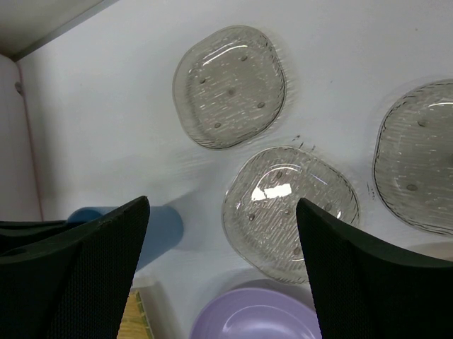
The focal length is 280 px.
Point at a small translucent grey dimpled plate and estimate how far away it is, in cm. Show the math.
Pixel: (230, 85)
Opposite edges: (177, 111), (279, 63)
Size in the image = sqrt((279 - 177)^2 + (111 - 63)^2) = 113 px
Physical size: about 14.9 cm
Distance from the camera = focal length * physical size / size in the image = 280 * 14.9 / 113 = 36.9 cm
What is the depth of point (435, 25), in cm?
27.2
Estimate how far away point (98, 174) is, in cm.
44.2
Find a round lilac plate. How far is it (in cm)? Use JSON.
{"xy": [244, 313], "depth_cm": 33.5}
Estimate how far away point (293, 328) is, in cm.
31.1
